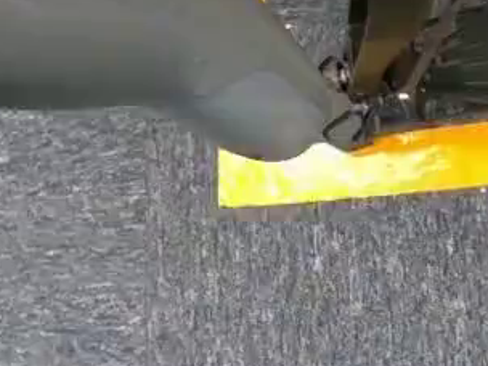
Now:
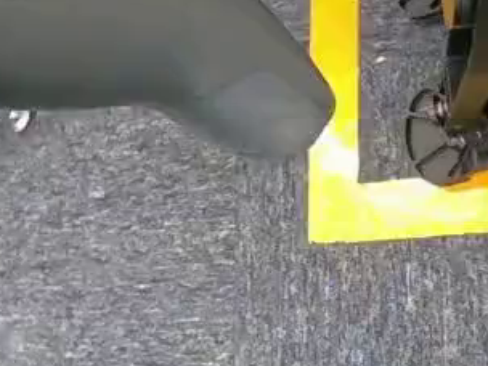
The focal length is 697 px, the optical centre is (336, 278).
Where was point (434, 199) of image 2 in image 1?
[339, 164]
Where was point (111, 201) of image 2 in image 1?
[16, 166]
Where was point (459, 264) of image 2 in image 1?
[364, 225]
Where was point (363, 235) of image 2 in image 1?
[272, 198]
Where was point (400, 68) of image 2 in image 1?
[306, 35]
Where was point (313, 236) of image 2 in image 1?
[223, 200]
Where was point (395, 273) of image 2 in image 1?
[303, 235]
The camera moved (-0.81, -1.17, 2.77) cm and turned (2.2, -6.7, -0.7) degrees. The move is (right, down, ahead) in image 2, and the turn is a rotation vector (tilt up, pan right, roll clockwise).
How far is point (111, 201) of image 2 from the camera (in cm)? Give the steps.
Same point in image 1: (16, 166)
Lens distortion: small
Without the rotation = (16, 166) rotated by (-2.2, 6.7, 0.7) degrees = (113, 194)
Parallax in y = 194 - 201 = -7 px, too small to triangulate
Estimated depth ≈ 93.1 cm
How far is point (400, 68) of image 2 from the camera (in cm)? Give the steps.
Same point in image 1: (306, 35)
Lens distortion: small
Without the rotation = (306, 35) rotated by (-2.2, 6.7, 0.7) degrees = (390, 64)
Parallax in x = 390 - 400 = -10 px
Pixels from centre = 390 - 336 = 54 px
Depth = (focal length · move right - pixels from centre · move ahead) / parallax = (697 · (-0.81) - 54 · 2.77) / (-10) = (-564.57 - 149.58) / (-10) = -714.15 / (-10) = 71.4 cm
